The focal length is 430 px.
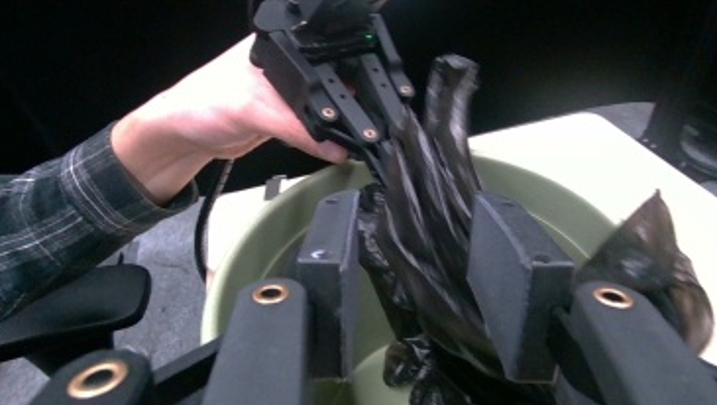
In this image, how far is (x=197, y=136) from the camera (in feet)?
0.914

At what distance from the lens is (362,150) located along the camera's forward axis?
0.713ft

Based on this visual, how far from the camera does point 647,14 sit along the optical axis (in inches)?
51.69

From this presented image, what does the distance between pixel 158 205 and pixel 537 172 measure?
276 millimetres

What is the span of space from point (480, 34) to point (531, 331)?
1315 millimetres

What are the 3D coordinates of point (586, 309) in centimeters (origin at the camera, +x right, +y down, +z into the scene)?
(3.5, 1.6, 6.5)

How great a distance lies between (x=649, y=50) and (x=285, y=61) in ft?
5.354

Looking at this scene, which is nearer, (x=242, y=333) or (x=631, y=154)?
(x=242, y=333)

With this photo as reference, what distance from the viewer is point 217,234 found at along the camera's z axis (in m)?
0.543

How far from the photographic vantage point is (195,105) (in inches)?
10.58

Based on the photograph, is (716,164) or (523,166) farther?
(716,164)

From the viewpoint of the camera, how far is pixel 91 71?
112.2cm

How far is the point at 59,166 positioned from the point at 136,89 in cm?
95.8

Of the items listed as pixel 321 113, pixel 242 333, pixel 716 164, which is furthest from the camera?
pixel 716 164

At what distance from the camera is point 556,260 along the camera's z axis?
7.2cm

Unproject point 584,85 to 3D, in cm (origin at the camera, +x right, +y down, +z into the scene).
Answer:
(78.3, -40.6, 143.8)

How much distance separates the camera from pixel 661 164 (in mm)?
551
